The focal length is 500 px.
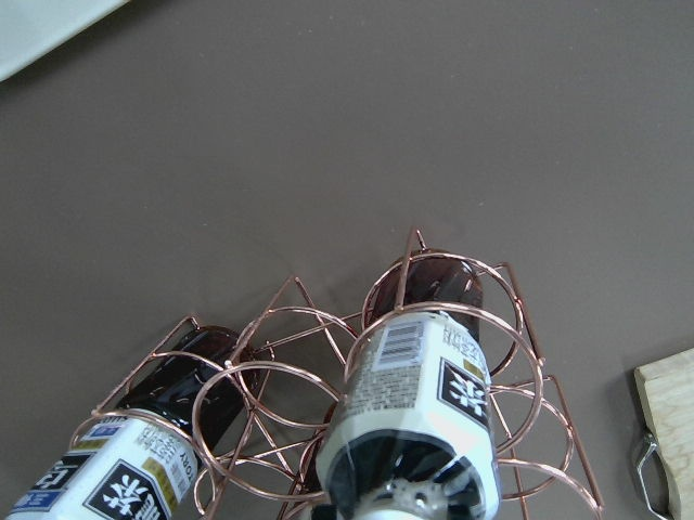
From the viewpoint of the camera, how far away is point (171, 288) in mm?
356

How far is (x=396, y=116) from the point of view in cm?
30.9

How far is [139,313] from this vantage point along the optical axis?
36.4 cm

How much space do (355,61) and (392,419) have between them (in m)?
0.21

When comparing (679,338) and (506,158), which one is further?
(679,338)

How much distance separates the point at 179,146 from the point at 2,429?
28.8 cm

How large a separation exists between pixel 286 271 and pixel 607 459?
1.017 ft

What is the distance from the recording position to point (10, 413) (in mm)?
400

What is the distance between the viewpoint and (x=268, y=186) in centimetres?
32.7

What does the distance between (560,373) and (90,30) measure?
1.288ft

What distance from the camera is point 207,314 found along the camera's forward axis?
0.36 metres

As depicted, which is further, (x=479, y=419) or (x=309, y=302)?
(x=309, y=302)

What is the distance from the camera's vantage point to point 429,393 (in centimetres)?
18.9

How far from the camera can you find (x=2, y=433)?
0.41m

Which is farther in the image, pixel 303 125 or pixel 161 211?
pixel 161 211

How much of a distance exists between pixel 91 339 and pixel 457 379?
11.45 inches

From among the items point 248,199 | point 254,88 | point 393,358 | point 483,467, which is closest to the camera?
point 483,467

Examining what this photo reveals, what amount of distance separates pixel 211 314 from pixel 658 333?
0.33 metres

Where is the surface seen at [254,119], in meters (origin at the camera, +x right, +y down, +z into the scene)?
(-0.058, -0.086, 0.311)

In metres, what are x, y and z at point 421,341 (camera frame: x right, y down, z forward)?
(0.032, 0.037, 0.223)

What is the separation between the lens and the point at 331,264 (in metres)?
0.35

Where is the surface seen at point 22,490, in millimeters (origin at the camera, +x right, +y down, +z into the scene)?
(-283, 201, 432)

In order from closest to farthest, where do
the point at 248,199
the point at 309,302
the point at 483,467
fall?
the point at 483,467 < the point at 248,199 < the point at 309,302
